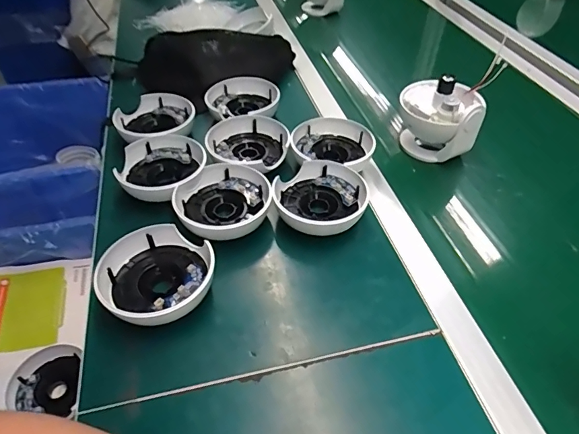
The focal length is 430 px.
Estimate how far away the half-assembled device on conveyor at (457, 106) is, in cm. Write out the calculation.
Endpoints: (505, 36), (408, 154)
Physical size: about 23.3 cm
Apparent size = sqrt((505 - 408)^2 + (154 - 36)^2) = 153 px
Distance from the camera = focal length * physical size / apparent size = 430 * 23.3 / 153 = 65.5 cm
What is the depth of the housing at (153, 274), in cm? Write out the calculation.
Endpoints: (93, 274), (214, 274)
Physical size: about 12.7 cm
Apparent size = 214 - 93 = 121 px
Distance from the camera = focal length * physical size / apparent size = 430 * 12.7 / 121 = 45.1 cm
